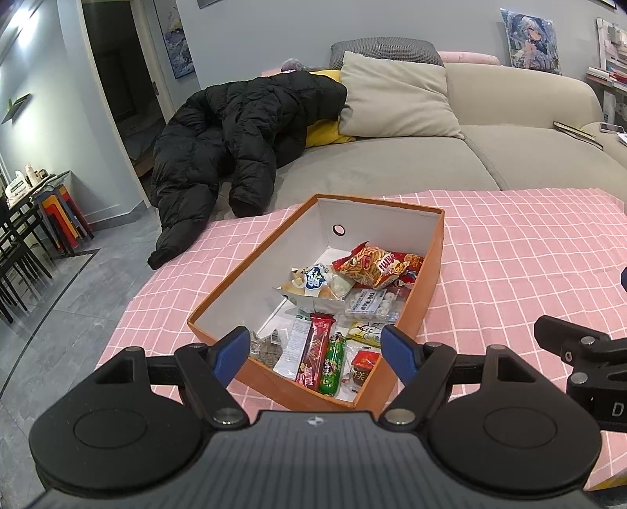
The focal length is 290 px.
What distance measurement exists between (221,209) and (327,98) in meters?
0.474

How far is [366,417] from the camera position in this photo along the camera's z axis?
0.198ft

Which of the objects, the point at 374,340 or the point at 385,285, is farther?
the point at 385,285

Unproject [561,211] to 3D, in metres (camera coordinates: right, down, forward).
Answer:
(0.559, -0.115, 0.478)

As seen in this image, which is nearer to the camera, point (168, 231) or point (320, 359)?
point (320, 359)

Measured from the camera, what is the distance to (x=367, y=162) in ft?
2.613

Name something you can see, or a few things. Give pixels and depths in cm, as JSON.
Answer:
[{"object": "orange box", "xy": [220, 289], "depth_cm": 33.6}, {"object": "red bar", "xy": [315, 348], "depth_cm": 34.5}, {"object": "small red packet", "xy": [366, 360], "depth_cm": 30.7}, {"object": "pink checked cloth", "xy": [509, 250], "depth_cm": 43.0}, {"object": "sofa", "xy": [392, 168], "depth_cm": 75.1}, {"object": "green tube", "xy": [332, 361], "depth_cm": 33.2}]

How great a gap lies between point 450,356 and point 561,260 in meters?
0.486

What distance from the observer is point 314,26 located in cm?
106.5

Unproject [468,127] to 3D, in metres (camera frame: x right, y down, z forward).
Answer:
(0.597, -0.524, 0.940)

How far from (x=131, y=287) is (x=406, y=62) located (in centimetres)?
166.8

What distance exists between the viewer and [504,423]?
0.049 metres

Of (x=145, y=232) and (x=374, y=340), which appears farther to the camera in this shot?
(x=145, y=232)

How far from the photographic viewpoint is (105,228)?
203.1 centimetres

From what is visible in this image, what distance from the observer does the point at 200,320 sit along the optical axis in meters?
0.317

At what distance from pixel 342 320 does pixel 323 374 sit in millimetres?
85

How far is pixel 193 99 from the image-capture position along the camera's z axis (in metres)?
0.902

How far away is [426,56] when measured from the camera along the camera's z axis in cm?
94.9
